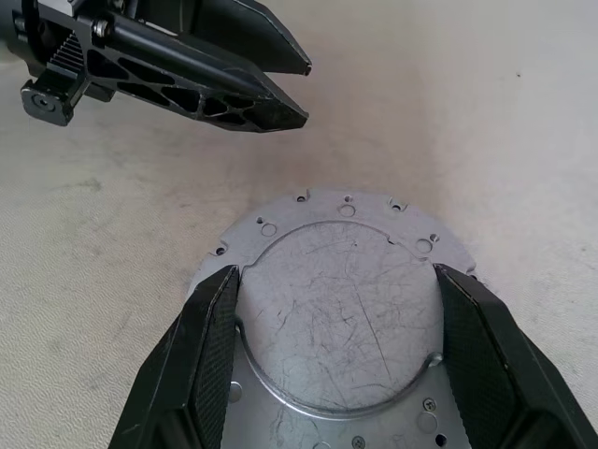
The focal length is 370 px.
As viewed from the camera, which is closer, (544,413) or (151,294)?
(544,413)

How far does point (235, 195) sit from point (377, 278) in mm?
89

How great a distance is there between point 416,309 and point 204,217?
0.333 ft

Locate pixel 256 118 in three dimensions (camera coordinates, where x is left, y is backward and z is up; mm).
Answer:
(14, -125, 36)

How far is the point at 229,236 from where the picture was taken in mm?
115

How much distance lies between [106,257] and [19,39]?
81 millimetres

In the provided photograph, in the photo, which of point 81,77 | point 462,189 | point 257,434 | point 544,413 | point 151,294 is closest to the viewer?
point 544,413

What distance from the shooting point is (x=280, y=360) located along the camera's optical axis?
9.1cm

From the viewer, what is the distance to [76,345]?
13.2cm

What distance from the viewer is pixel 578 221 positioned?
0.170 m

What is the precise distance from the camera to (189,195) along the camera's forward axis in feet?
0.558

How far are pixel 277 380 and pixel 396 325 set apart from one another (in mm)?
33

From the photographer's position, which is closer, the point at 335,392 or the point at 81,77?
the point at 335,392

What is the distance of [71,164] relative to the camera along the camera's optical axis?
0.585 ft

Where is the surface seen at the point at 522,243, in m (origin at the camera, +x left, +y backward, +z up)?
(-0.099, -0.162, -0.008)

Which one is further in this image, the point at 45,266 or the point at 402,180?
the point at 402,180

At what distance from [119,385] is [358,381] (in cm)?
8.5

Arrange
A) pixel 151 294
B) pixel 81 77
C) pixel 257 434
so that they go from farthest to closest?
pixel 151 294, pixel 81 77, pixel 257 434

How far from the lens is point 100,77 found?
111 millimetres

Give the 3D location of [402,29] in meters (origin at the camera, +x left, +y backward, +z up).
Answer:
(-0.072, -0.253, 0.134)

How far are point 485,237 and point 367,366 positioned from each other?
104 mm

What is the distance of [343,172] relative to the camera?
18.1 cm

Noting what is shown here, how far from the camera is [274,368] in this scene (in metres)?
0.091
